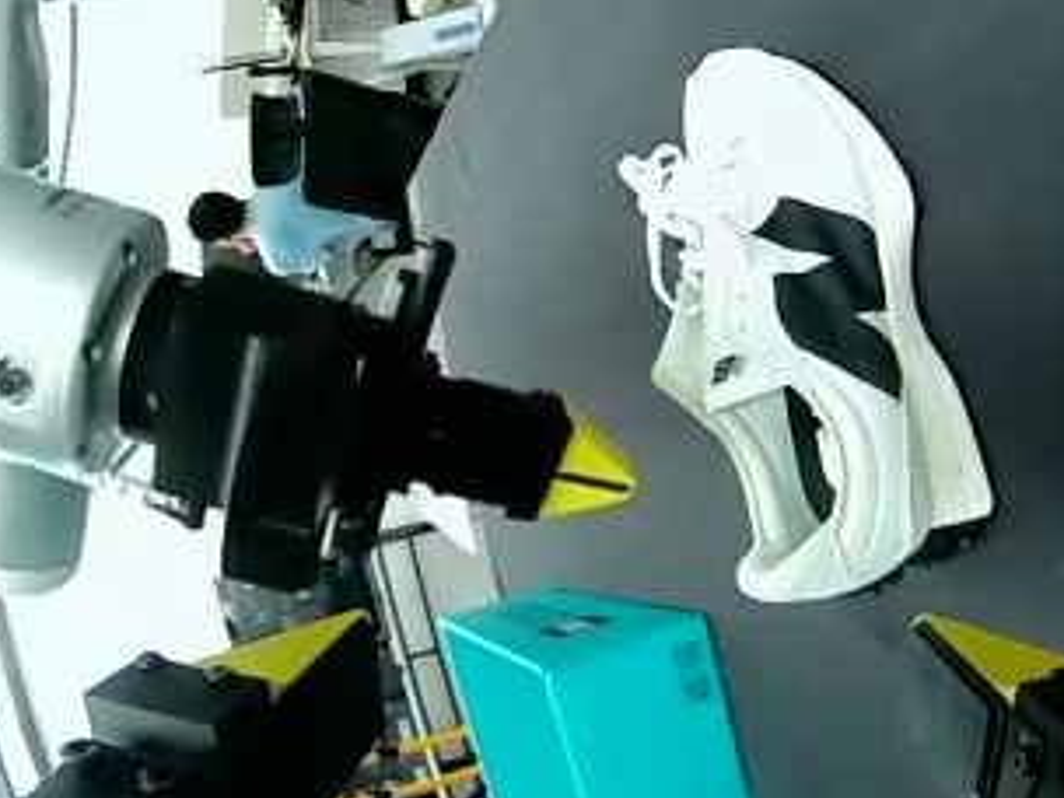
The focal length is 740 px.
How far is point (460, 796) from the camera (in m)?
2.562
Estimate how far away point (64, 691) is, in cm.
220.5
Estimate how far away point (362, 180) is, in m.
2.061
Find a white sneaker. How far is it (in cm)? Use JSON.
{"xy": [796, 351], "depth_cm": 30.7}
